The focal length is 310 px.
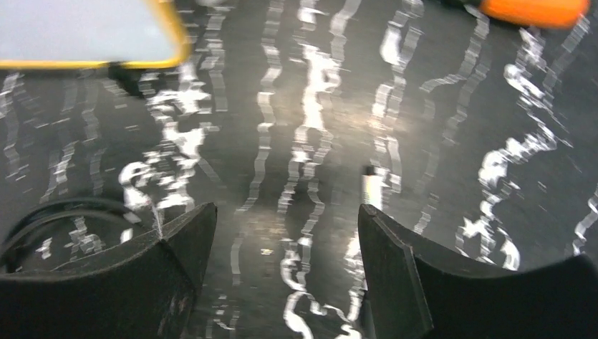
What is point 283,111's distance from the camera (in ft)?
0.801

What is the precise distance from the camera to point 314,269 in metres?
0.253

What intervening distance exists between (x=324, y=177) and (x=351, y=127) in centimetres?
4.5

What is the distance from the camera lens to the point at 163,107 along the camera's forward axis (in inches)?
9.65

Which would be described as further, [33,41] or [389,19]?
[389,19]

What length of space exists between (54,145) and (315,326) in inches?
10.18

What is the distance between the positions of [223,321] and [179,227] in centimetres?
18.6

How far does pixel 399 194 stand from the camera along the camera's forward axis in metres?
0.248

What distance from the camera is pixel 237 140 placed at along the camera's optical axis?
0.246m

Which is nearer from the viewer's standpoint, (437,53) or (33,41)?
(33,41)

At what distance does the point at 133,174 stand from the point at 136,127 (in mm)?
38

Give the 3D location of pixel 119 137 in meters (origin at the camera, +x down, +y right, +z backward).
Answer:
(-0.025, -0.143, -0.247)

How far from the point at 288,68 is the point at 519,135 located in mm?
191

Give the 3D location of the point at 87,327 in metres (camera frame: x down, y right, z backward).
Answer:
(0.031, -0.041, -0.060)

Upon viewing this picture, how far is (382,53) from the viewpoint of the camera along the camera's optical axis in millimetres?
240

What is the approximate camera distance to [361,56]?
0.789 ft

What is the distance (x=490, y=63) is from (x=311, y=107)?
0.472ft

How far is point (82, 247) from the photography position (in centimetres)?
25.4

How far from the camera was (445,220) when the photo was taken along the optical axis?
0.816 feet

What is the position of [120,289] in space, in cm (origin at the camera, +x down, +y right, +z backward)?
(2.7, -4.0, -6.9)
